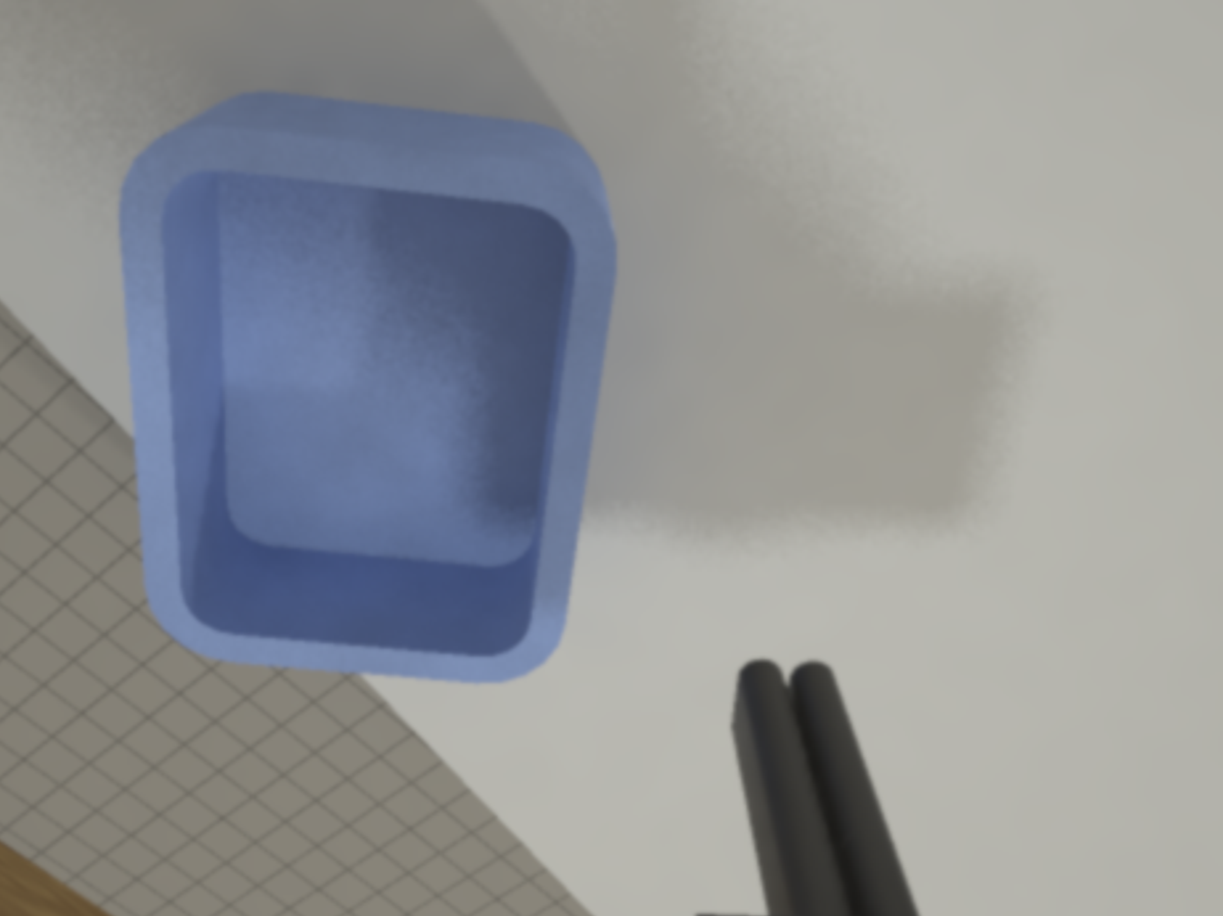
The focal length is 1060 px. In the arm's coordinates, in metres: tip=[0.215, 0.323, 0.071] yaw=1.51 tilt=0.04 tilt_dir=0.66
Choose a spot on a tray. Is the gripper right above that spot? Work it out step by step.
Tray: at (363, 382)
Where the gripper would land: (702, 430)
Offset right in the picture ≈ -0.071 m
Offset up in the picture ≈ 0.010 m
Picture right, in the arm's axes = (cos(yaw), sin(yaw)) = (cos(1.51), sin(1.51)) = (0.061, 0.998)
Picture up, in the arm's axes = (-sin(yaw), cos(yaw)) = (-0.998, 0.061)
Move = offset right × picture right + offset up × picture up = -0.071 × (0.061, 0.998) + 0.010 × (-0.998, 0.061) = (-0.014, -0.070) m
Target = tip + move = (0.215, 0.323) + (-0.014, -0.070) = (0.201, 0.253) m
Length of the move = √((-0.014)² + (-0.070)²) = 0.071 m
Lined up (within 0.02 m)? 0.071 ≥ 0.02, so no
